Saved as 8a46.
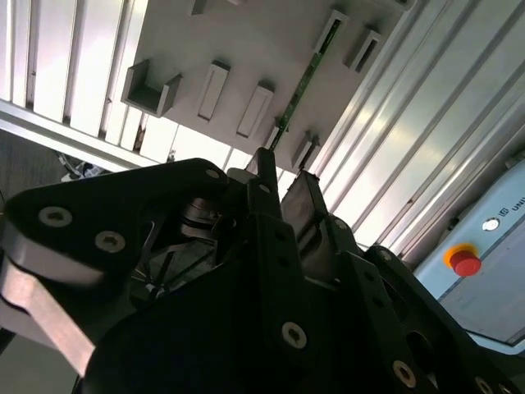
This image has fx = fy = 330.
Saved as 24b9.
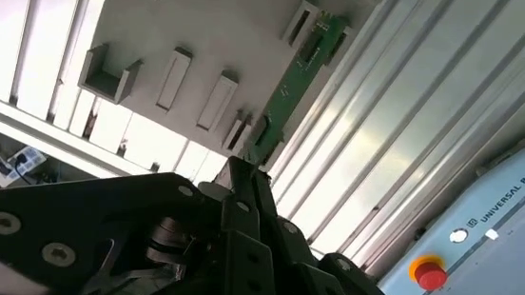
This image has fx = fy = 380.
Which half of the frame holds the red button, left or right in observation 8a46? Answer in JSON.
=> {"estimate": "right"}
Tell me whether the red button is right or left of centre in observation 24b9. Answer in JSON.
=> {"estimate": "right"}
